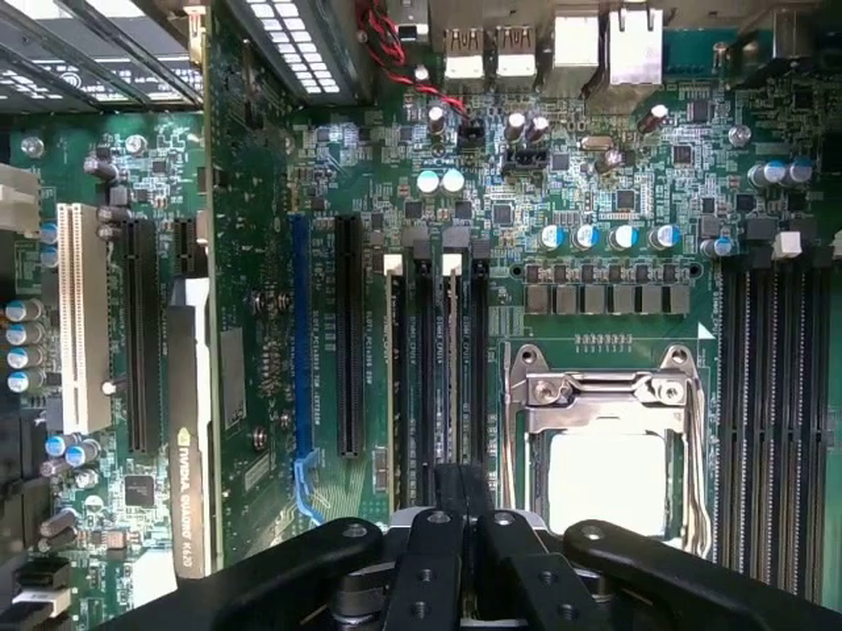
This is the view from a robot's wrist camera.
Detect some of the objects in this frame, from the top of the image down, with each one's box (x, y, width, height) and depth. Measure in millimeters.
1. cylindrical capacitor: [637, 104, 31, 30]; 183 mm
2. cylindrical capacitor: [428, 105, 18, 30]; 184 mm
3. cylindrical capacitor: [504, 112, 22, 30]; 183 mm
4. cylindrical capacitor: [525, 116, 25, 27]; 182 mm
5. cylindrical capacitor: [593, 149, 31, 26]; 185 mm
6. cylindrical capacitor: [83, 156, 35, 27]; 196 mm
7. cylindrical capacitor: [781, 158, 32, 30]; 183 mm
8. cylindrical capacitor: [747, 160, 40, 28]; 186 mm
9. white PCI slot: [57, 204, 55, 230]; 190 mm
10. black expansion slot: [334, 216, 30, 241]; 198 mm
11. black expansion slot: [122, 218, 40, 236]; 196 mm
12. cylindrical capacitor: [647, 225, 33, 25]; 188 mm
13. cylindrical capacitor: [609, 225, 29, 26]; 188 mm
14. cylindrical capacitor: [571, 225, 28, 25]; 190 mm
15. cylindrical capacitor: [700, 237, 33, 22]; 189 mm
16. cylindrical capacitor: [5, 298, 40, 24]; 200 mm
17. cylindrical capacitor: [5, 322, 41, 24]; 200 mm
18. cylindrical capacitor: [7, 346, 39, 25]; 199 mm
19. cylindrical capacitor: [64, 439, 36, 29]; 201 mm
20. cylindrical capacitor: [39, 509, 39, 29]; 205 mm

